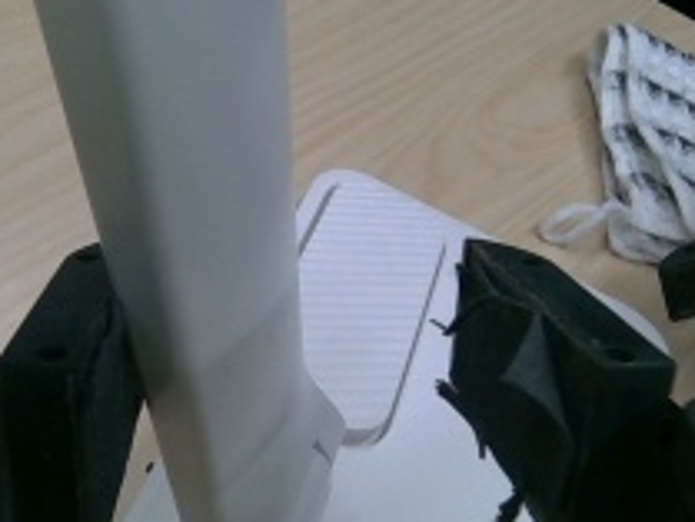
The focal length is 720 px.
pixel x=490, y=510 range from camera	18.2 centimetres
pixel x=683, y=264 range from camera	24.0 centimetres
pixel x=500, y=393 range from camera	9.1 centimetres
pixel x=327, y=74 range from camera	30.6 centimetres
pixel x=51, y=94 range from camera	24.0 centimetres
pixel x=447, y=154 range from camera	29.5 centimetres
